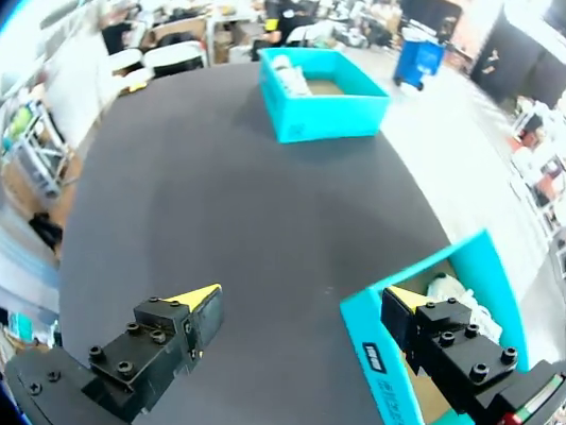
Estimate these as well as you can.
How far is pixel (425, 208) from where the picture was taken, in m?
Pixel (425, 208) sits about 0.489 m away.
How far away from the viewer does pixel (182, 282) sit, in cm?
The depth is 37.1 cm.
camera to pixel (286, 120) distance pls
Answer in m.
I'd say 0.497 m.
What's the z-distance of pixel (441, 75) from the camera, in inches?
129.9 in from the camera.
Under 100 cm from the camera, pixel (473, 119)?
nope
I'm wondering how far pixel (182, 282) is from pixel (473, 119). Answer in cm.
Somewhere around 428.0 cm.
